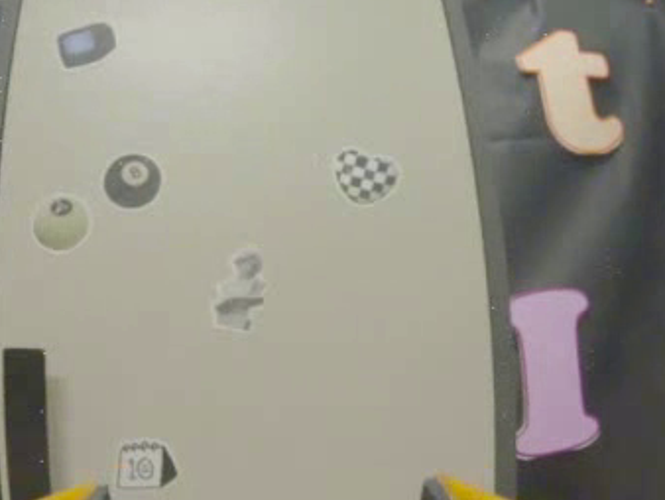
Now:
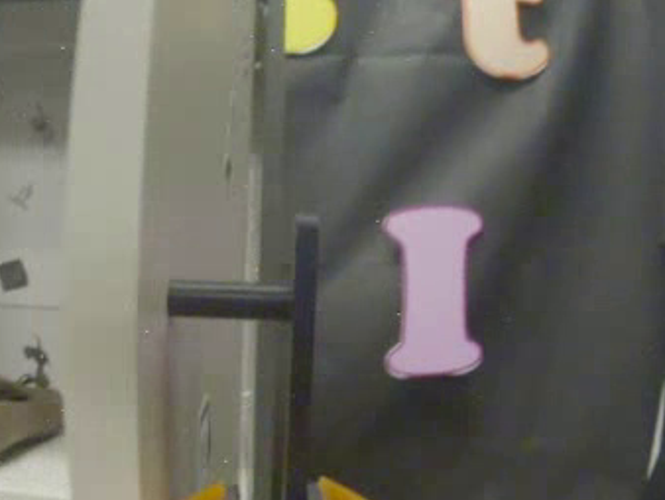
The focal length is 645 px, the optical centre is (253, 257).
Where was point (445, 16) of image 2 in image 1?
[525, 100]
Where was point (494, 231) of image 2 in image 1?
[598, 307]
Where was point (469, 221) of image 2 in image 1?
[575, 300]
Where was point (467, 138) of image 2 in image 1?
[561, 219]
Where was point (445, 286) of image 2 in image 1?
[561, 365]
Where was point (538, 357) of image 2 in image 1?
[646, 422]
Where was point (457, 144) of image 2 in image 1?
[553, 226]
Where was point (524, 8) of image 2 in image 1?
[594, 84]
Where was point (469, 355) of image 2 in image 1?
[588, 428]
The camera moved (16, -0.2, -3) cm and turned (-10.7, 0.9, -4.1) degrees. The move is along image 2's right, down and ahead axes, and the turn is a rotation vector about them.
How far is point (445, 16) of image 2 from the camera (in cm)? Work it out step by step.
In image 1: (525, 100)
Lens distortion: too large to triangulate
Depth by eye ≈ 101.0 cm
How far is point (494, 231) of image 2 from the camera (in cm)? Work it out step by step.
In image 1: (598, 307)
Lens distortion: too large to triangulate
Depth by eye ≈ 100.7 cm
